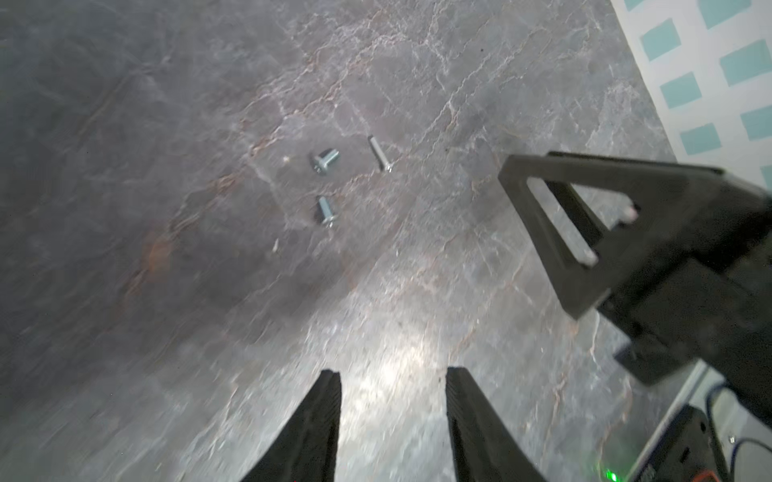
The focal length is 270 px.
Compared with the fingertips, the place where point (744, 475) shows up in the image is lower.
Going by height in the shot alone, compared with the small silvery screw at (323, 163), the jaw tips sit lower.
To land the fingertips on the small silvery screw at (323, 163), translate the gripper 4cm left, 5cm up and 10cm forward.
